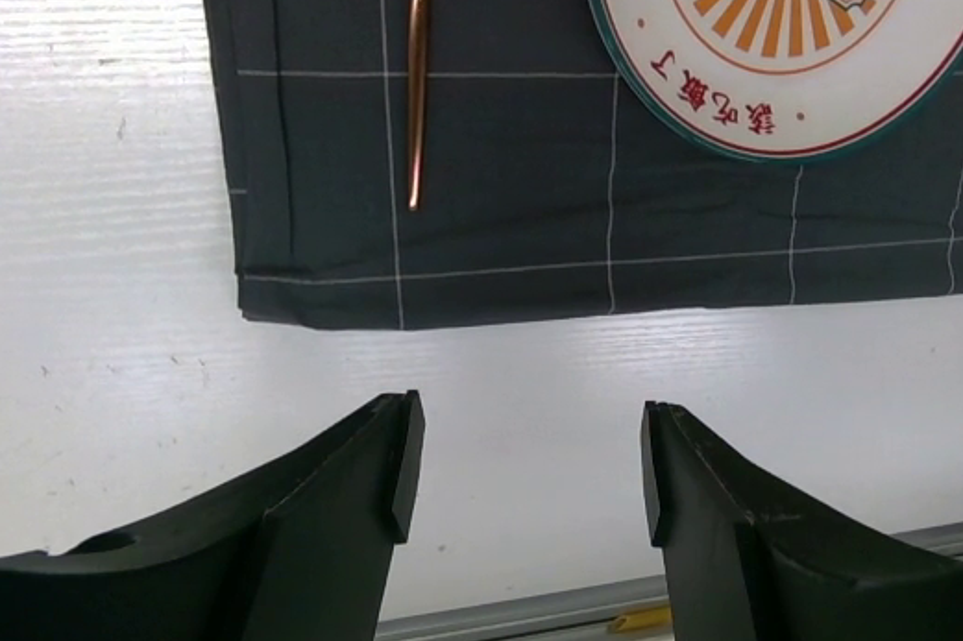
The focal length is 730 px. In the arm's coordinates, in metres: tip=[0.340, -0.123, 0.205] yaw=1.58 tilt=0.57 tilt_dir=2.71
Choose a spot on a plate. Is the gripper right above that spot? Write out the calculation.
Plate: at (780, 21)
Spot straight below the gripper: (433, 219)
Offset right in the picture ≈ 0.157 m
Offset up in the picture ≈ 0.083 m
Picture right, in the arm's axes = (cos(yaw), sin(yaw)) = (cos(1.58), sin(1.58)) = (-0.009, 1.000)
Picture up, in the arm's axes = (-sin(yaw), cos(yaw)) = (-1.000, -0.009)
Move = offset right × picture right + offset up × picture up = 0.157 × (-0.009, 1.000) + 0.083 × (-1.000, -0.009) = (-0.084, 0.156) m
Goal = tip + move = (0.340, -0.123) + (-0.084, 0.156) = (0.256, 0.033) m
Length of the move = √((-0.084)² + 0.156²) = 0.177 m
Lined up (within 0.02 m)? 0.177 ≥ 0.02, so no
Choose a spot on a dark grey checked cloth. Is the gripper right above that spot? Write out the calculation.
Dark grey checked cloth: at (570, 207)
Spot straight below the gripper: (433, 219)
Offset right in the picture ≈ 0.062 m
Offset up in the picture ≈ 0.001 m
Picture right, in the arm's axes = (cos(yaw), sin(yaw)) = (cos(1.58), sin(1.58)) = (-0.009, 1.000)
Picture up, in the arm's axes = (-sin(yaw), cos(yaw)) = (-1.000, -0.009)
Move = offset right × picture right + offset up × picture up = 0.062 × (-0.009, 1.000) + 0.001 × (-1.000, -0.009) = (-0.002, 0.062) m
Goal = tip + move = (0.340, -0.123) + (-0.002, 0.062) = (0.338, -0.061) m
Length of the move = √((-0.002)² + 0.062²) = 0.062 m
Lined up (within 0.02 m)? 0.062 ≥ 0.02, so no
